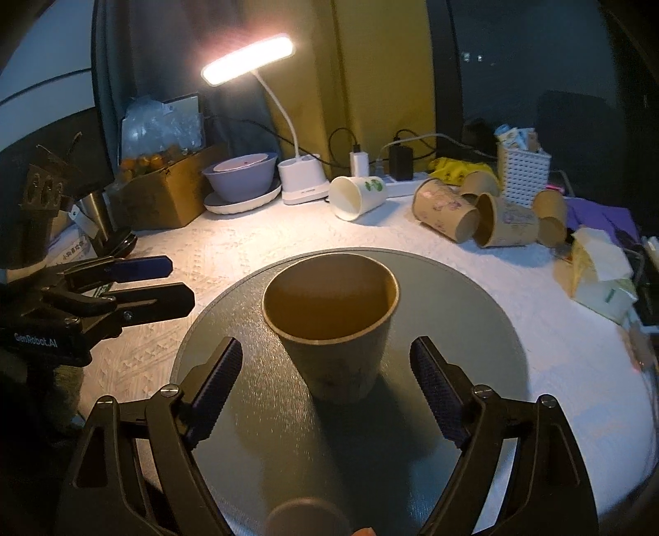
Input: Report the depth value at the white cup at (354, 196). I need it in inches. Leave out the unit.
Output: 14.7
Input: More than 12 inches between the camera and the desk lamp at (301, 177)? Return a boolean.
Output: true
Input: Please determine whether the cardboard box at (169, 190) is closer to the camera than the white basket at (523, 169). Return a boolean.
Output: false
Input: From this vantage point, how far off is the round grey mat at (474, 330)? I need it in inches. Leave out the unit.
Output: 7.5
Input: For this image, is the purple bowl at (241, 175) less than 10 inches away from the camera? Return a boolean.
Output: false
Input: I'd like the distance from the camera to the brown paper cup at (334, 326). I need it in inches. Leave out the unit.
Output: 7.1
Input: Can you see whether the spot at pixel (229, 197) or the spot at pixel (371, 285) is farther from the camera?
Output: spot at pixel (229, 197)
